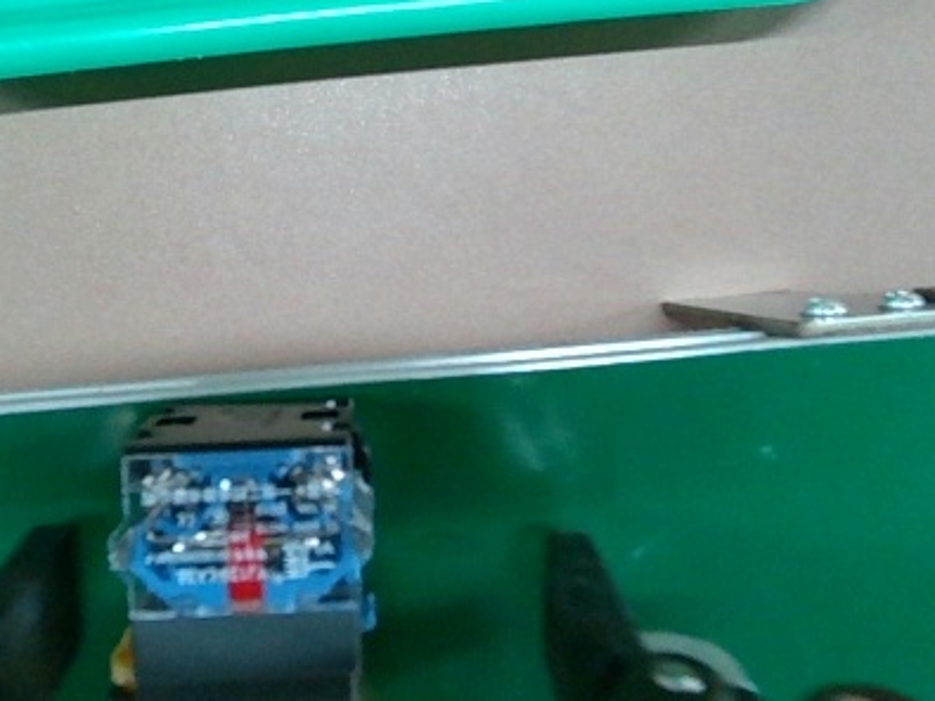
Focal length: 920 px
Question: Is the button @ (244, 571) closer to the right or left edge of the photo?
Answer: left

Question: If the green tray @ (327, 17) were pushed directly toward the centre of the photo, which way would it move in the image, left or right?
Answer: right

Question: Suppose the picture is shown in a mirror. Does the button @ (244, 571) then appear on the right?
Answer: yes

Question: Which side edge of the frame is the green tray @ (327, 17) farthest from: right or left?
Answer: right

